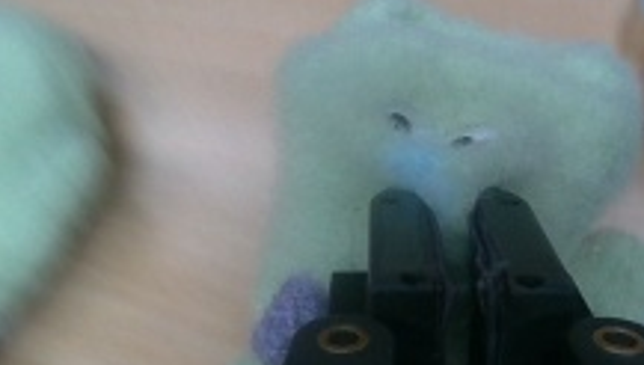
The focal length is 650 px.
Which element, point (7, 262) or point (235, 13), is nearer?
point (7, 262)

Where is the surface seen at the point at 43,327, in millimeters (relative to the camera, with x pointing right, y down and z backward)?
(-66, 35, -159)

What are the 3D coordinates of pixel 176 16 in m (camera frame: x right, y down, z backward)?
(-0.042, -0.049, -0.197)

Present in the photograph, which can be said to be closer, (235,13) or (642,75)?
(642,75)

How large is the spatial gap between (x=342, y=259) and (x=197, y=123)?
8.5cm

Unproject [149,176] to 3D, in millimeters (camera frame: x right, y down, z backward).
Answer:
(-45, -1, -174)

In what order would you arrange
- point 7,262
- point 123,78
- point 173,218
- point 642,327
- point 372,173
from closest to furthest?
point 642,327, point 372,173, point 7,262, point 173,218, point 123,78

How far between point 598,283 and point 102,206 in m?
0.122

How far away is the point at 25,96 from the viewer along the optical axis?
15.6 centimetres

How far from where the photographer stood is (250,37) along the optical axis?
0.191 m

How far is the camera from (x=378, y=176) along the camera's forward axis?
103mm

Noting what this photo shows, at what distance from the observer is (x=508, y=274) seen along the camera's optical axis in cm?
7.7

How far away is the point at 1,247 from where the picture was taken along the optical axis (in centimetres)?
14.8

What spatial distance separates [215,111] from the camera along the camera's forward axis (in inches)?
7.12

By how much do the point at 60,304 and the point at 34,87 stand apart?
0.052 meters

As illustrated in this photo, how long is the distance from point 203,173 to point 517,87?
3.82 inches

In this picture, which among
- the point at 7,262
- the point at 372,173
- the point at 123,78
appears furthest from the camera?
the point at 123,78

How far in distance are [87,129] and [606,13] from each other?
0.470 ft

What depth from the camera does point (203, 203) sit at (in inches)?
6.64

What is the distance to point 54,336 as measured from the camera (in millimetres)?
158

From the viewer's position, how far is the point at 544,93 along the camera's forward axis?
9.8 centimetres

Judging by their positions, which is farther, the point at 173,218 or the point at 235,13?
the point at 235,13

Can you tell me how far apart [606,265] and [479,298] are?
0.060m
